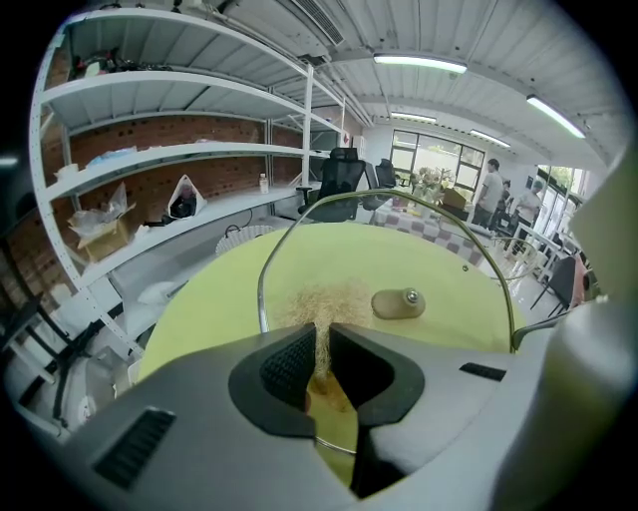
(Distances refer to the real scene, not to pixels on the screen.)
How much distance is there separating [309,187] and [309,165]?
1213 mm

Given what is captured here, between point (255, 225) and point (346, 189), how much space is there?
1.154 m

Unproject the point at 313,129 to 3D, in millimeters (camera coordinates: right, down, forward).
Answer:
(-82, -1893, 1992)

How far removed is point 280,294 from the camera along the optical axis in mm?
192

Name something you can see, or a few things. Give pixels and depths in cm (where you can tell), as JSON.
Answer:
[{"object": "black chair", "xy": [344, 165], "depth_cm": 162.5}, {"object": "brick wall", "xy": [131, 139]}]

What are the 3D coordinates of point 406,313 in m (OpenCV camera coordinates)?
(0.104, 0.077, 0.157)

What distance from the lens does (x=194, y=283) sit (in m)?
0.189

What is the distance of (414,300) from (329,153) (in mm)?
2075

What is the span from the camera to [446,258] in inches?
11.38

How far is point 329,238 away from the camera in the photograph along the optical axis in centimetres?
33.8

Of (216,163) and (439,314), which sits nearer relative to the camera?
(439,314)

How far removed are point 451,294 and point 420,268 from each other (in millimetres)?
74

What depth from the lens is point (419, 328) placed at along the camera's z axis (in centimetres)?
15.3

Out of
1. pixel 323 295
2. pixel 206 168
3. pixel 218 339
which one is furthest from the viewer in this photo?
pixel 206 168

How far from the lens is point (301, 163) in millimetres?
2397

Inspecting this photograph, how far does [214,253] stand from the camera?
3.899 feet

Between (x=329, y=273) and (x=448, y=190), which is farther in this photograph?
(x=448, y=190)

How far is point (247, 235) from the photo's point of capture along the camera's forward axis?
1.124m
